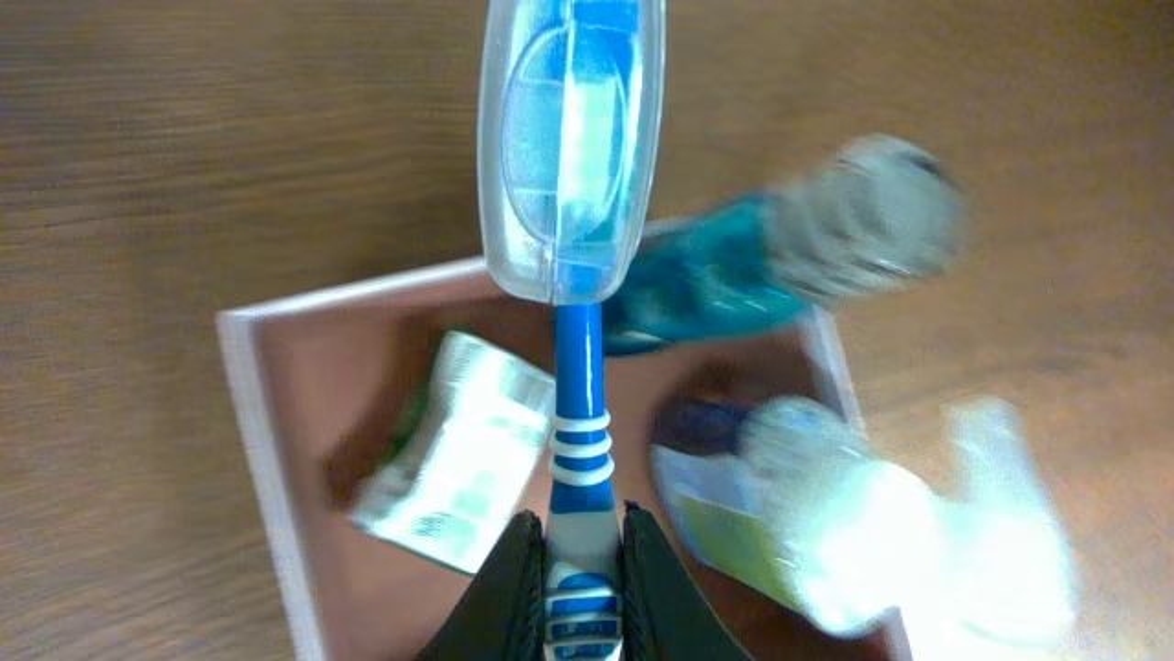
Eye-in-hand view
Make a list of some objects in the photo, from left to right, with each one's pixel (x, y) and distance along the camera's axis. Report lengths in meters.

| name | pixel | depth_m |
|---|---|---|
| white box | [320, 379] | 0.252 |
| white green packet | [459, 478] | 0.234 |
| clear plastic bottle | [881, 215] | 0.127 |

